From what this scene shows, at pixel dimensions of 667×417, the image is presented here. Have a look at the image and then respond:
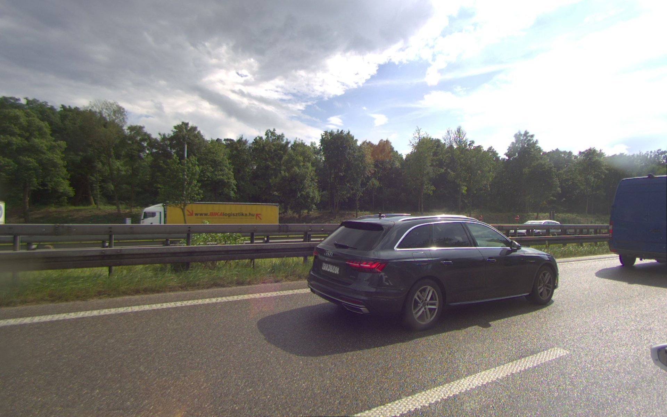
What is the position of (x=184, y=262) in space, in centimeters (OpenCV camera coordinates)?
(-306, 100, 689)

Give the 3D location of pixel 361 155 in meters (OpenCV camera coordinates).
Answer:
(4.41, -9.23, 59.73)

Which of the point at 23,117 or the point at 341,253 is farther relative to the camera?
the point at 23,117

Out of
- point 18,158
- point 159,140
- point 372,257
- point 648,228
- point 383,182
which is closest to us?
point 372,257

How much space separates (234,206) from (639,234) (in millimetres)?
40787

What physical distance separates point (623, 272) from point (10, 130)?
57.2 meters

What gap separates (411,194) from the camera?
7395 cm

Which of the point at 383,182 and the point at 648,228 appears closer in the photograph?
the point at 648,228

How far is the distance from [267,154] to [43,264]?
55974 mm

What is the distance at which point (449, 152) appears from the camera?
74928 mm

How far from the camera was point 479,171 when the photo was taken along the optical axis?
206 feet

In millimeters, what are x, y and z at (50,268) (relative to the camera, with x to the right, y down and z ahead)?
(-5389, 1046, 6457)

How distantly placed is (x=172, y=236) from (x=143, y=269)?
275 cm

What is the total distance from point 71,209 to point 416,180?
57.6 metres

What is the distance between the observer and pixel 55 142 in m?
43.4

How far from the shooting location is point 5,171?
38.9 meters

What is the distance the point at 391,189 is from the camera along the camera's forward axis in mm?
77176

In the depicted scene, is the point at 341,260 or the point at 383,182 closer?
the point at 341,260

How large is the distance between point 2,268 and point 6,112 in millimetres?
51729

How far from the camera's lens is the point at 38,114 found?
173 feet

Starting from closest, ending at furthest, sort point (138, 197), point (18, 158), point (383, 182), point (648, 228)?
1. point (648, 228)
2. point (18, 158)
3. point (138, 197)
4. point (383, 182)

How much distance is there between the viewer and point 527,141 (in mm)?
77281

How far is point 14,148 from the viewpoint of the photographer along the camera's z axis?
1692 inches
